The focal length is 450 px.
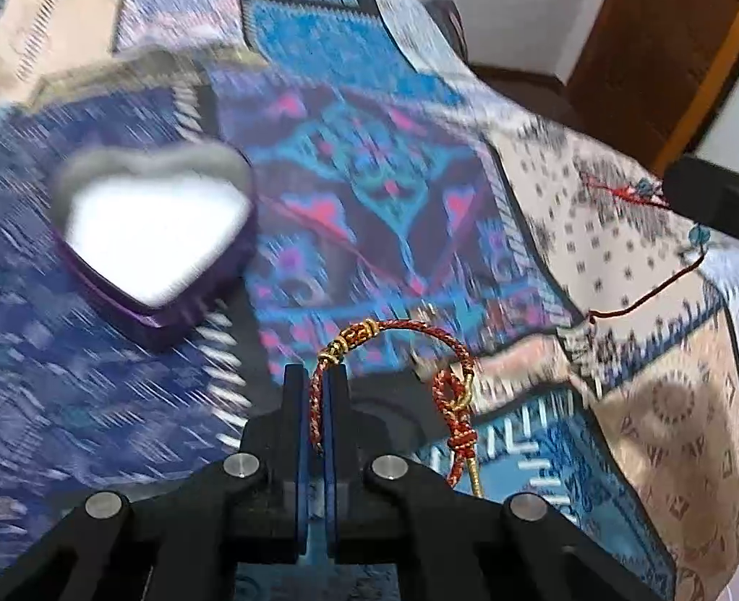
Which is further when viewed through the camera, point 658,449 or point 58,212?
point 658,449

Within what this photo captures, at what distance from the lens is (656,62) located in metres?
1.403

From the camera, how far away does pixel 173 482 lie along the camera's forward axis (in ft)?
0.449

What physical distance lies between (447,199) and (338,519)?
23.0 cm

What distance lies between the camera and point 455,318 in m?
0.237

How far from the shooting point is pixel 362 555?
6.9cm

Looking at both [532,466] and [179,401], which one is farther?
[532,466]

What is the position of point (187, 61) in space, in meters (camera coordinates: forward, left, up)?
(0.314, 0.150, 0.202)

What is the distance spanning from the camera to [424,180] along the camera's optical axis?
26.8 centimetres

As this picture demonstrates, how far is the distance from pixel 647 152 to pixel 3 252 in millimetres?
2086

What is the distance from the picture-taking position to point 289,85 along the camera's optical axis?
0.285 m

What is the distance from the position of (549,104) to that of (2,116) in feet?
7.133

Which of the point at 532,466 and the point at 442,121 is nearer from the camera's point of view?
the point at 532,466

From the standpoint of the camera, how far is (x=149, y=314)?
0.154 m

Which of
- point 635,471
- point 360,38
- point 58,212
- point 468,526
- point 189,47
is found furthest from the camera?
point 360,38

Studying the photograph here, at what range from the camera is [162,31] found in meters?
0.427

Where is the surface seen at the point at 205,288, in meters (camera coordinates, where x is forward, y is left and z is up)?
(0.175, 0.068, 0.004)

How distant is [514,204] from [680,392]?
17.4 centimetres

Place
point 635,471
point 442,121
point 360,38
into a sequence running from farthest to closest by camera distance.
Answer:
1. point 360,38
2. point 442,121
3. point 635,471

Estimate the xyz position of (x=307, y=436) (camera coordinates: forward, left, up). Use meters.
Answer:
(0.090, 0.013, -0.029)

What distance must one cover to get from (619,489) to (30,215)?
0.340 meters

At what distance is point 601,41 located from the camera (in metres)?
1.638

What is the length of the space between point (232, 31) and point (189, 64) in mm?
226
